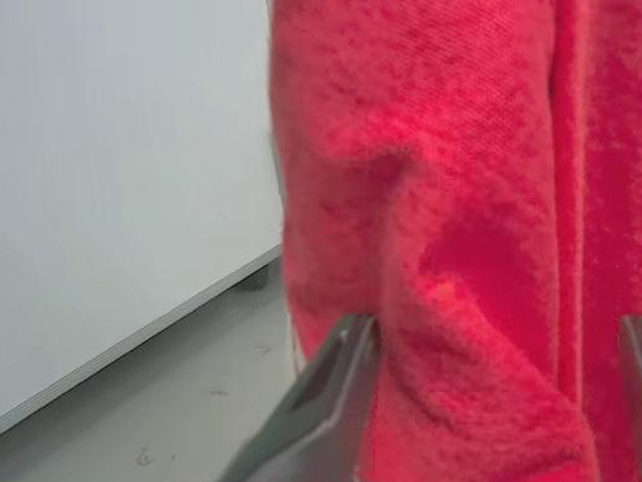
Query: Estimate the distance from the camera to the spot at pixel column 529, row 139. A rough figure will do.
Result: 0.10 metres
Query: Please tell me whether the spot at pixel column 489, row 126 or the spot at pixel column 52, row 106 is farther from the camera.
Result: the spot at pixel column 52, row 106
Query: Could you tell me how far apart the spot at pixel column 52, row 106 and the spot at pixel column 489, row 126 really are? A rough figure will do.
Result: 0.52 metres
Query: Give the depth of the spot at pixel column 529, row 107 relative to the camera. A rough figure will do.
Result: 0.10 metres
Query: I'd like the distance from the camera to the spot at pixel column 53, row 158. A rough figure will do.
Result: 0.57 metres
